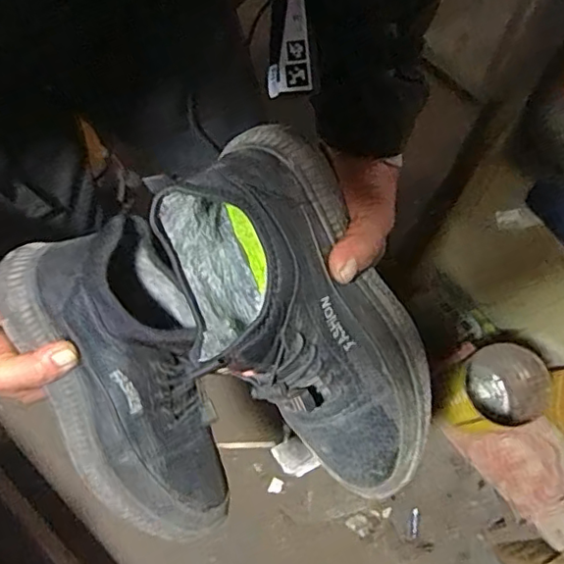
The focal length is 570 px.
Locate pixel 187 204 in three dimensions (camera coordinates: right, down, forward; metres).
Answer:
(-0.061, -0.050, 0.371)

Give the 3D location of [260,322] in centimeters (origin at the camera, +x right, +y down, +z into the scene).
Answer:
(-1.3, 2.3, 33.7)

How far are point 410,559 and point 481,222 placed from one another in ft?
2.137

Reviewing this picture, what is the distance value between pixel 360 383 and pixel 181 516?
19.5cm

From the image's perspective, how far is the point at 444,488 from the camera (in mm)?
1090

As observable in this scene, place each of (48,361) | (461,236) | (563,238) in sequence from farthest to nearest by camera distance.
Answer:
(461,236), (563,238), (48,361)

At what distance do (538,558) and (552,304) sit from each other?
379mm

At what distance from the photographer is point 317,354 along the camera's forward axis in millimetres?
364

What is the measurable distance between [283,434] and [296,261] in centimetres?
83.4

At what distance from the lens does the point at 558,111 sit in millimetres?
614

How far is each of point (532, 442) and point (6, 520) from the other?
764 millimetres

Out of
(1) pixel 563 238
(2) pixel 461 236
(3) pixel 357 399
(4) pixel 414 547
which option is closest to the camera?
(3) pixel 357 399

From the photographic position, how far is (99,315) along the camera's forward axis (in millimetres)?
423

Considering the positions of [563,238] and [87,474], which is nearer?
[87,474]

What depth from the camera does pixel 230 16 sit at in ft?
1.715

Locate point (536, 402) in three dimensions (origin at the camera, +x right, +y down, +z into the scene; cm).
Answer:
(31.8, 15.1, 72.3)

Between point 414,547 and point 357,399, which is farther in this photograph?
point 414,547

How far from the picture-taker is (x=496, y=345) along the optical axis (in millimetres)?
767

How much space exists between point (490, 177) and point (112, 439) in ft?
1.724

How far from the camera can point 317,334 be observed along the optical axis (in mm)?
361

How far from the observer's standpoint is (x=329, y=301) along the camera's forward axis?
0.370 metres

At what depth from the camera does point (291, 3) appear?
15.10 inches
